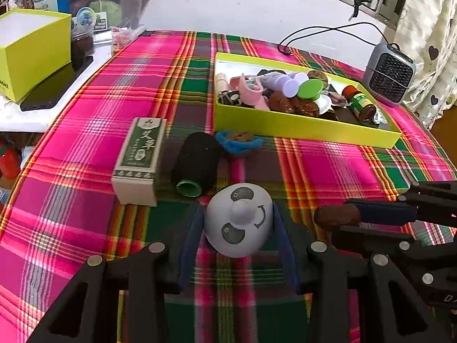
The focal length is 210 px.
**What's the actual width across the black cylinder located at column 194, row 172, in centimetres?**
approximately 3.3 cm

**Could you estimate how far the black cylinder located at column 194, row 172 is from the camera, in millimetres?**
approximately 149 mm

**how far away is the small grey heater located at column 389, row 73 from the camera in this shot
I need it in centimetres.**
approximately 36.6 cm

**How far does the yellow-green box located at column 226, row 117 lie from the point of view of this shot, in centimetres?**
approximately 21.1 cm

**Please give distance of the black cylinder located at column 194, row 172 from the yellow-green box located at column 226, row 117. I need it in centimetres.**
approximately 8.1 cm

